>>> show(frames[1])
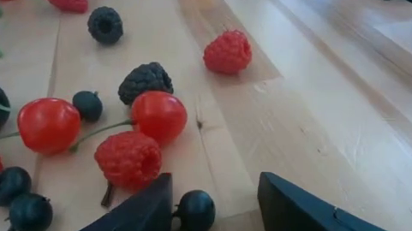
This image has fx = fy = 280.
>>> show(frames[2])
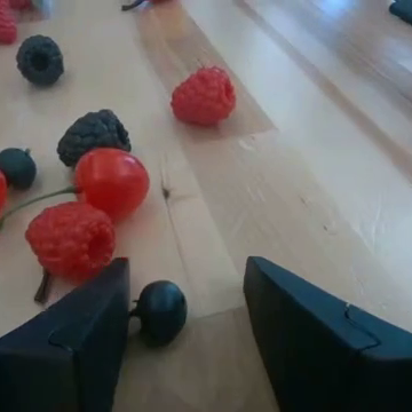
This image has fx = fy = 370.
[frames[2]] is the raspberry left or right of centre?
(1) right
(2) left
2
